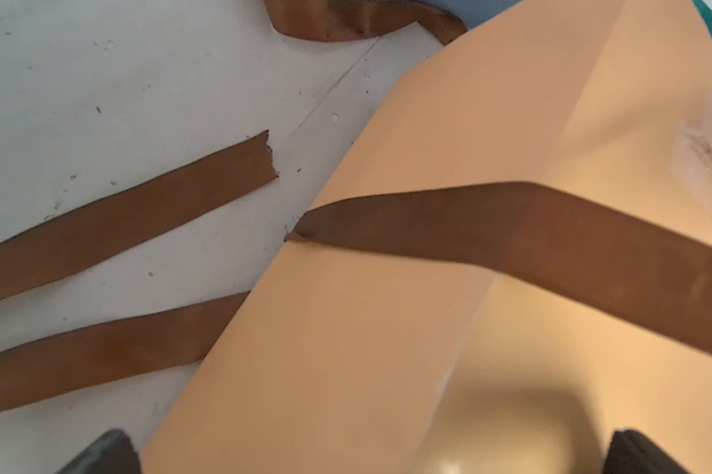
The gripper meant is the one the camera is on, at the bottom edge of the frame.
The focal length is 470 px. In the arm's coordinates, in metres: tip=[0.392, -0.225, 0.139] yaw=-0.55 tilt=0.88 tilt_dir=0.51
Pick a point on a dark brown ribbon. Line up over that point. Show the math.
Dark brown ribbon: pixel (115, 223)
Where the gripper would land: (379, 457)
Error right in the image: about -0.050 m
Error up in the image: about 0.061 m
Image right, in the arm's axes = (cos(yaw), sin(yaw)) = (cos(-0.55), sin(-0.55)) = (0.853, -0.523)
Image up, in the arm's axes = (-sin(yaw), cos(yaw)) = (0.523, 0.853)
Move = error right * image right + error up * image up = -0.050 * (0.853, -0.523) + 0.061 * (0.523, 0.853) = (-0.011, 0.078) m
Goal = tip + move = (0.392, -0.225) + (-0.011, 0.078) = (0.381, -0.147) m
Distance to move = sqrt((-0.011)^2 + 0.078^2) = 0.079 m
Lined up before moving (within 0.02 m)? 0.079 >= 0.02, so no
